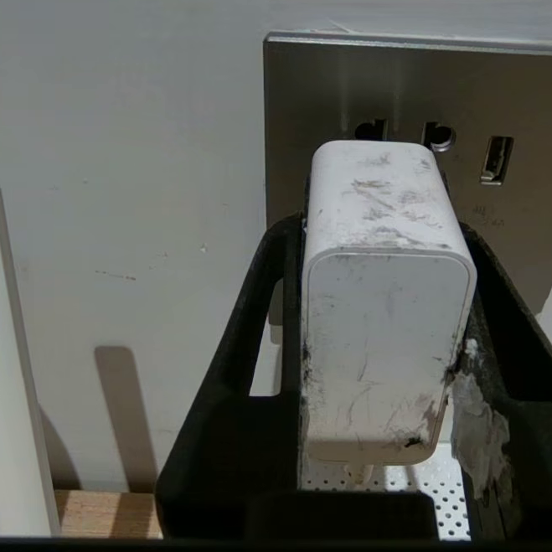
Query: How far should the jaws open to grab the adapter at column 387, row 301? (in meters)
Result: About 0.03 meters.
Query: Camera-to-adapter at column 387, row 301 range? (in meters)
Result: About 0.10 meters.
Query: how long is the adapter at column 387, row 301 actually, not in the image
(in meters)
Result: About 0.07 meters.
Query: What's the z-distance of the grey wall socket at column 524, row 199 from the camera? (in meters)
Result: About 0.15 meters.
